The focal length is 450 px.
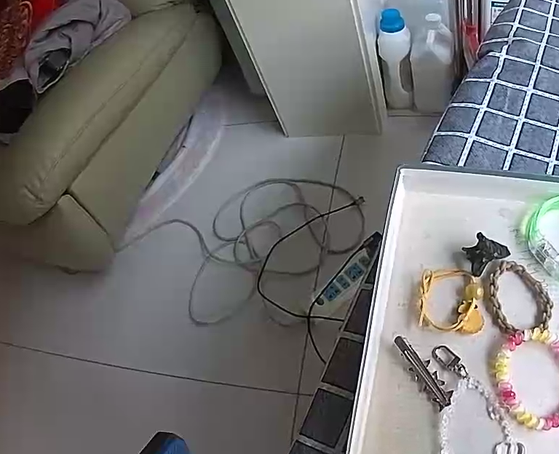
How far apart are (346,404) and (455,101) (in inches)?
12.69

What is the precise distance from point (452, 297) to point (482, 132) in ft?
0.586

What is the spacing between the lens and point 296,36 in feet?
3.123

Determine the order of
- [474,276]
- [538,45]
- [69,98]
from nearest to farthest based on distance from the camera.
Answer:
[474,276] < [538,45] < [69,98]

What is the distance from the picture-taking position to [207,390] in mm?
971

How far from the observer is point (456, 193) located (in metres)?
0.367

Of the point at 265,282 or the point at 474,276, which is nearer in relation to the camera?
the point at 474,276

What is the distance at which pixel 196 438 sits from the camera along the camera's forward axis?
3.027ft

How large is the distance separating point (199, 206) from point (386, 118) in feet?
1.859

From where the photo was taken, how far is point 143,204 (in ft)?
4.222

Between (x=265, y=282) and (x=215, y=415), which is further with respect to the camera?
(x=265, y=282)

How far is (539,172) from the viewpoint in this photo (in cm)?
36.0

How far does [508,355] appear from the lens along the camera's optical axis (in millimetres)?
277

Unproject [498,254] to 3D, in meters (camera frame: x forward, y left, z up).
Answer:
(0.314, -0.166, -0.017)

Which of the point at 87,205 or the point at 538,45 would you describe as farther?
the point at 87,205

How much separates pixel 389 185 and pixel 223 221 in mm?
439

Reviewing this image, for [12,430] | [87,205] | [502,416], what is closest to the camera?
[502,416]

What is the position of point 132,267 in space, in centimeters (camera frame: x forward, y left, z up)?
(122.0, 41.6, -9.9)

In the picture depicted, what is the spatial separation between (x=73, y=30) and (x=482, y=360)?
3.191 ft

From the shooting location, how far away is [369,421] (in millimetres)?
299

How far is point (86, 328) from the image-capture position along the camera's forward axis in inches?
46.46

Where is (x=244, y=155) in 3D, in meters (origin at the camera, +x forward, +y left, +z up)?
(1.291, 0.105, 0.207)

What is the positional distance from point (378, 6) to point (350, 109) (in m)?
0.286
